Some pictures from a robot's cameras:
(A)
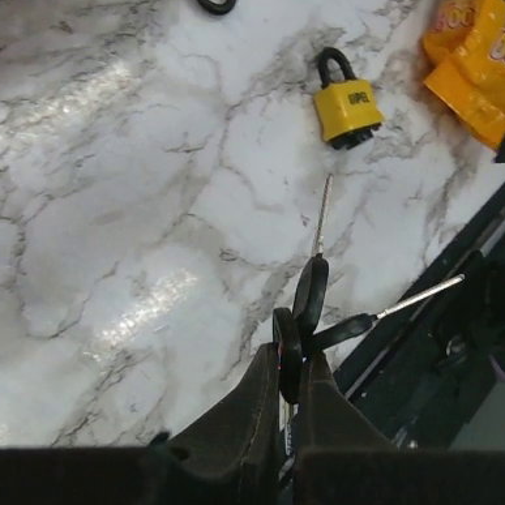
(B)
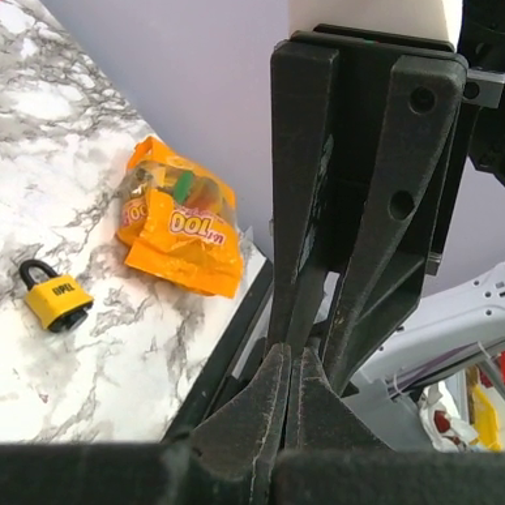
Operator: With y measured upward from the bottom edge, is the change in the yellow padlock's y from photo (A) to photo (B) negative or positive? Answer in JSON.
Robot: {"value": "negative"}
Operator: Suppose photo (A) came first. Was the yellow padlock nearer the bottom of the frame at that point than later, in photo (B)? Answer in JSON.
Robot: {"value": "no"}
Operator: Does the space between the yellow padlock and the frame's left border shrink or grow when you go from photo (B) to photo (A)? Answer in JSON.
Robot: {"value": "grow"}
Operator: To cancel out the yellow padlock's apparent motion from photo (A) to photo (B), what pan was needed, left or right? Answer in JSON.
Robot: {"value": "left"}
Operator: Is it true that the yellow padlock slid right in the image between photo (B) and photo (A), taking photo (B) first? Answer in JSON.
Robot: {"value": "yes"}
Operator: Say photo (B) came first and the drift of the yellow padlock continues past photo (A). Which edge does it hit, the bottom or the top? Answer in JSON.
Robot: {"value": "the top"}
